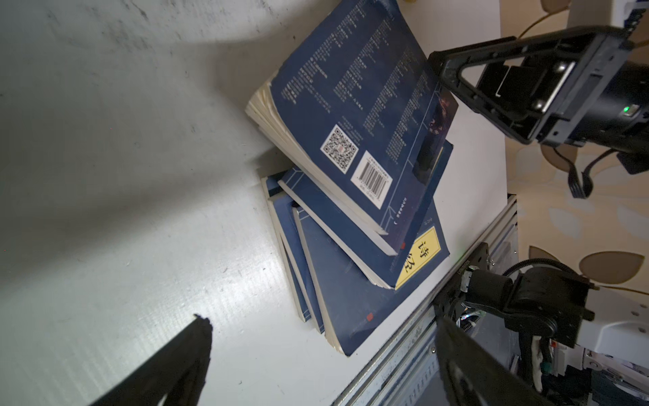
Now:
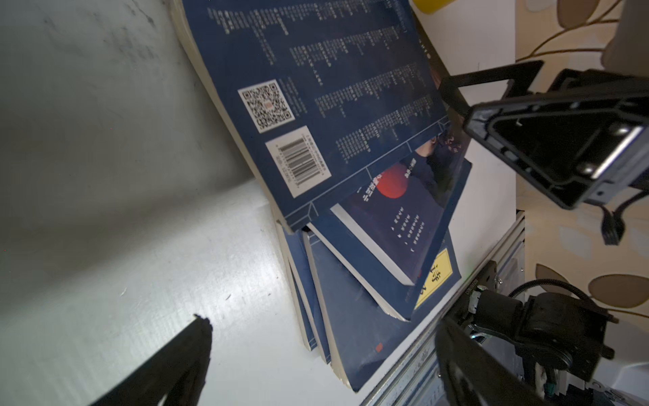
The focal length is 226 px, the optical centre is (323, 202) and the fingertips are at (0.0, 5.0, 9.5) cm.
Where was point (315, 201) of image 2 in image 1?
[303, 178]
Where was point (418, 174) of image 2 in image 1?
[401, 154]
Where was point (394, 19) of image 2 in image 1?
[383, 11]
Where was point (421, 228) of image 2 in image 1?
[404, 203]
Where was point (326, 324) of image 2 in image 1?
[318, 296]
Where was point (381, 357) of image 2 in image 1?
[372, 326]
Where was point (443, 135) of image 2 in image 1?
[426, 119]
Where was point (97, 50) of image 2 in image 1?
[95, 41]
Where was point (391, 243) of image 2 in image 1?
[375, 216]
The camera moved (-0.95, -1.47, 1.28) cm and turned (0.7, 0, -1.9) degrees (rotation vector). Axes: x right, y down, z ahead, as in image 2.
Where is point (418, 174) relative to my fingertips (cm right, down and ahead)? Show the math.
Match in image 1: (401, 154)
Lens distortion: small
With the camera's turn undone = (401, 154) rotated by (-0.7, 0, 1.9) degrees = (402, 159)
Disparity in x = 402 - 418 = -16 px
Pixels from centre = 402 - 323 = 79 px
Depth = (focal length * move right - pixels from centre * move ahead) / disparity = (226 * (-0.95) - 79 * 1.28) / (-16) = (-214.7 - 101.12) / (-16) = -315.82 / (-16) = 19.7 cm
Right of the camera ~ 8.4 cm
Down from the camera ~ -2.3 cm
Offset = (right, down, depth) - fingertips = (8.4, -2.3, 19.7) - (0.0, 5.0, 9.5) = (8.4, -7.3, 10.2) cm
Would the fingertips close on that exact spot? no
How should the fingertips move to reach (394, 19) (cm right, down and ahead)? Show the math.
Match in image 1: (383, 11)
Lens distortion: small
With the camera's turn undone = (383, 11) rotated by (-0.7, 0, 1.9) degrees = (389, 18)
Disparity in x = 389 - 394 = -5 px, too small to triangulate
Depth ~ 19.1 cm
Right of the camera ~ 6.1 cm
Down from the camera ~ -14.4 cm
Offset = (right, down, depth) - fingertips = (6.1, -14.4, 19.1) - (0.0, 5.0, 9.5) = (6.1, -19.4, 9.6) cm
Would the fingertips close on that exact spot? no
